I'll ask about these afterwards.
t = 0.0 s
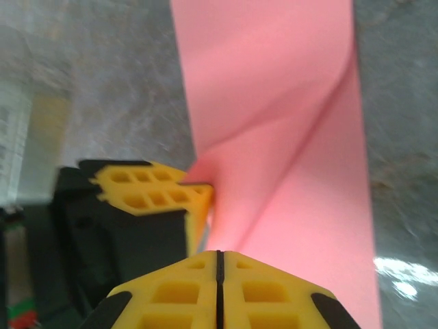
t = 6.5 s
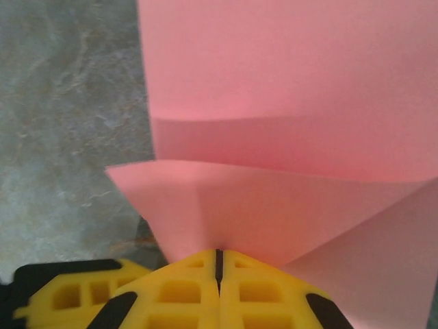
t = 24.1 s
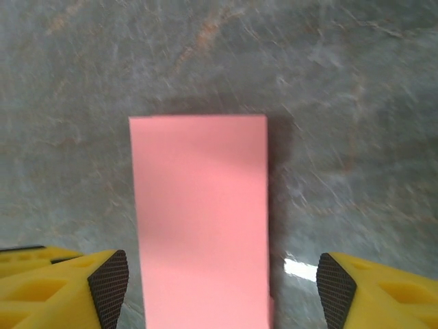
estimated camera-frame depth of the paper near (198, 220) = 150 mm
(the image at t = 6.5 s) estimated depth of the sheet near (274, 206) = 84 mm
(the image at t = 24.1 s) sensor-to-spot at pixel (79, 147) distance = 237 mm
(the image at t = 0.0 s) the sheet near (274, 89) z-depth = 123 mm
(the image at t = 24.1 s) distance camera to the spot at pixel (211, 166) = 139 mm
